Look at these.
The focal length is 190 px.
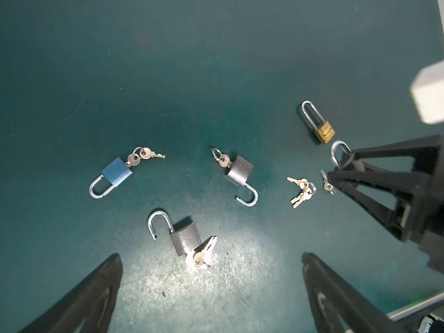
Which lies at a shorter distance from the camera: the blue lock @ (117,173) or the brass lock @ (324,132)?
the blue lock
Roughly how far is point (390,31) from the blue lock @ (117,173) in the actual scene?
600 mm
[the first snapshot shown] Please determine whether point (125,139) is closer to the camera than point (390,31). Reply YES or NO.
YES
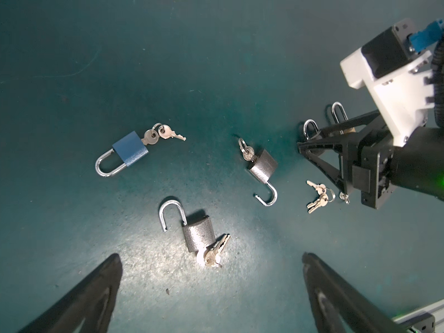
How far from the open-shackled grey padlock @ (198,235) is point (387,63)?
221 mm
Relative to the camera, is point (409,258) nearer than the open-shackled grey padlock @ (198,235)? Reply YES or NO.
NO
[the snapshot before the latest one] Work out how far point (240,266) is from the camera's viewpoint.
263 mm
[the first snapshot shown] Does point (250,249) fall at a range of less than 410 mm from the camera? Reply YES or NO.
YES
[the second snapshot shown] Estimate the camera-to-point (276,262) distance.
263 mm
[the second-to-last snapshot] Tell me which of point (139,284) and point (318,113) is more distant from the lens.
point (318,113)
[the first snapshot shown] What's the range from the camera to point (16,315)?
178 mm
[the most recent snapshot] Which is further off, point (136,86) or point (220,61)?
point (220,61)
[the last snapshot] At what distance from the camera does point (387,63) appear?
155 mm
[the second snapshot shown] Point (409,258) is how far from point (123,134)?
549 mm
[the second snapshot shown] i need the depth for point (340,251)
316 mm
